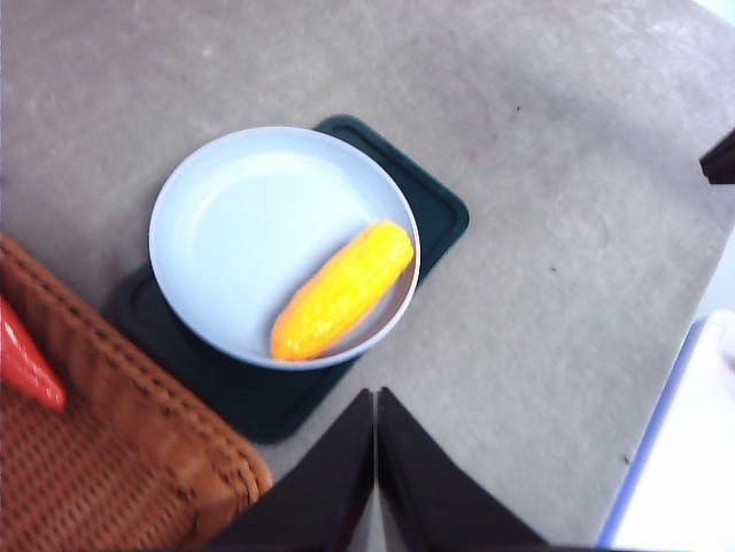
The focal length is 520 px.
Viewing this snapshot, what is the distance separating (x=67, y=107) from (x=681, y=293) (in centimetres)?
56.9

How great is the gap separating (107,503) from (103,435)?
0.04 metres

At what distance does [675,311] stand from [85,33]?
0.60m

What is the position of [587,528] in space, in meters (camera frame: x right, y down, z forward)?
(0.151, 0.180, 0.376)

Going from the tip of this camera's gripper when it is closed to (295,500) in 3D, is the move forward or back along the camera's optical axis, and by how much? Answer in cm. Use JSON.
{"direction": "back", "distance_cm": 4.7}

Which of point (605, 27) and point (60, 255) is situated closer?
point (60, 255)

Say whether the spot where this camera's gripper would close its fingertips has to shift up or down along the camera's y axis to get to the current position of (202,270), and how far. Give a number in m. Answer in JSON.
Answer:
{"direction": "up", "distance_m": 0.034}

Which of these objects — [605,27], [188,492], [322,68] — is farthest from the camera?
[605,27]

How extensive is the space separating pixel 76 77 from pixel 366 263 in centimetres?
31.3

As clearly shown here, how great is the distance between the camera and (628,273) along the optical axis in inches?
19.15

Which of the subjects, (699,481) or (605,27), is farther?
(605,27)

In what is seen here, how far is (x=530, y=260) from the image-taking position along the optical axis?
1.541 ft

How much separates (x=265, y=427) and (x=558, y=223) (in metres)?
0.32

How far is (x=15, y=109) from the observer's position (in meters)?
0.43

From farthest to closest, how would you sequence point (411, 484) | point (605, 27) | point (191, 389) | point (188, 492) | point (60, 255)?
point (605, 27), point (60, 255), point (191, 389), point (188, 492), point (411, 484)

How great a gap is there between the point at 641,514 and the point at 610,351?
0.416 feet

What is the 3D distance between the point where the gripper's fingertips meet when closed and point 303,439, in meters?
0.26

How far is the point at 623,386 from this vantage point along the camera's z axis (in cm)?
43.2

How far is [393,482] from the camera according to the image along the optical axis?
92 millimetres

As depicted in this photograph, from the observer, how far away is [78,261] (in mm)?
385

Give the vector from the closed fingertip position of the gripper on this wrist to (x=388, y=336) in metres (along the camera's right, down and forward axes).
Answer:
(0.009, 0.017, 0.286)

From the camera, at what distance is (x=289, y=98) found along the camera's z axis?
1.625ft

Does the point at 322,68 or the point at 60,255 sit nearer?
the point at 60,255

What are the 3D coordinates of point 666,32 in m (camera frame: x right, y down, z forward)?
(0.371, -0.311, 0.668)

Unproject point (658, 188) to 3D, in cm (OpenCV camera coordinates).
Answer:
(29.2, -9.2, 54.3)

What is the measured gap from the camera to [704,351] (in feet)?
1.51

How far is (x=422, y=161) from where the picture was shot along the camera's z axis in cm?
49.4
